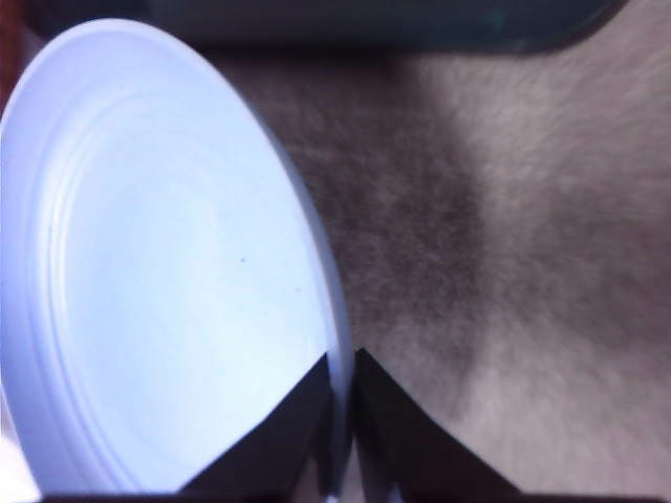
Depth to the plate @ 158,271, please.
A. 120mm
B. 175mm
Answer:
B
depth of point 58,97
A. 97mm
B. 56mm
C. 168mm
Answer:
C
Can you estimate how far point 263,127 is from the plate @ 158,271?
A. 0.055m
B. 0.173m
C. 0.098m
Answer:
C
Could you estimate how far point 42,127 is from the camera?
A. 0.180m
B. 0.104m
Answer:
A
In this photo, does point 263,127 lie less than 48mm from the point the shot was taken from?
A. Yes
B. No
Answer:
B
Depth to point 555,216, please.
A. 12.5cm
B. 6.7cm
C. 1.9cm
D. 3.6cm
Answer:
A
